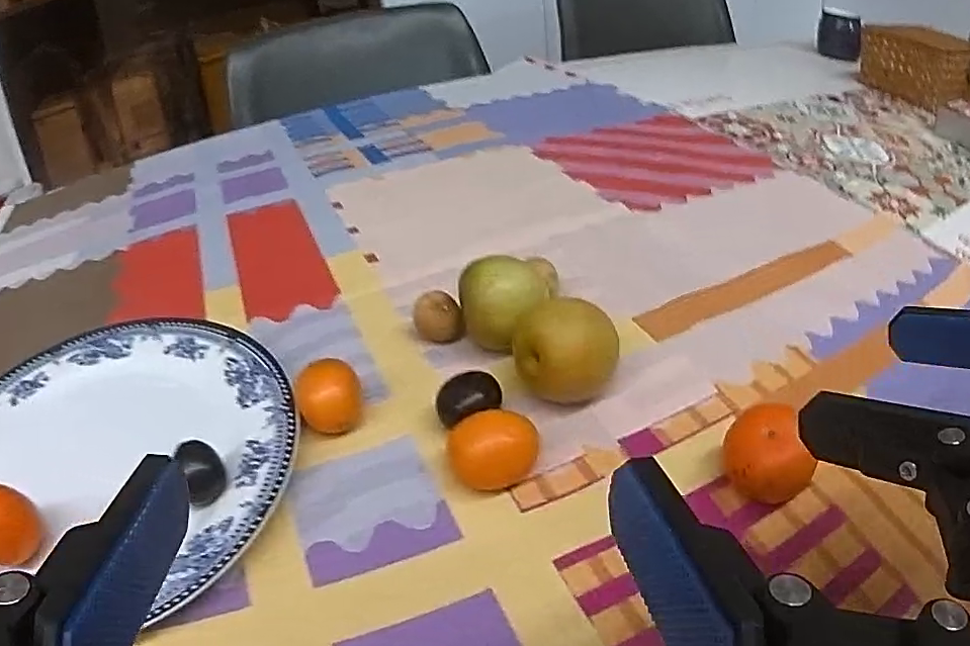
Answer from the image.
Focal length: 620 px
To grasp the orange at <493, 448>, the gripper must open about 3.6 cm.
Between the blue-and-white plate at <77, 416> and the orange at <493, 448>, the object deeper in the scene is the blue-and-white plate.
